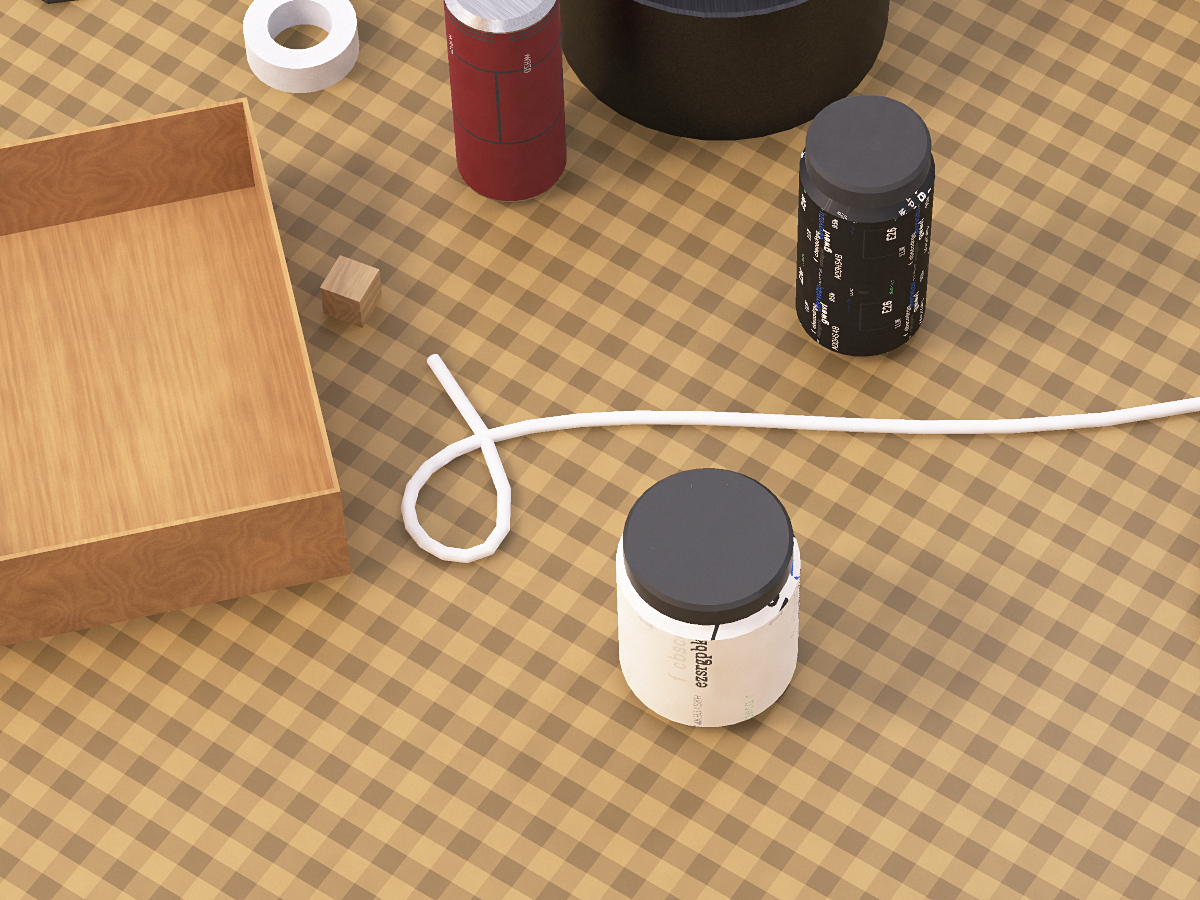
spatial distance the jar at x=708, y=597 to the spot at x=606, y=133: 0.35 metres
estimated depth of the jar at x=708, y=597: 1.76 metres
sensor-to-spot at x=224, y=455 distance: 1.92 metres
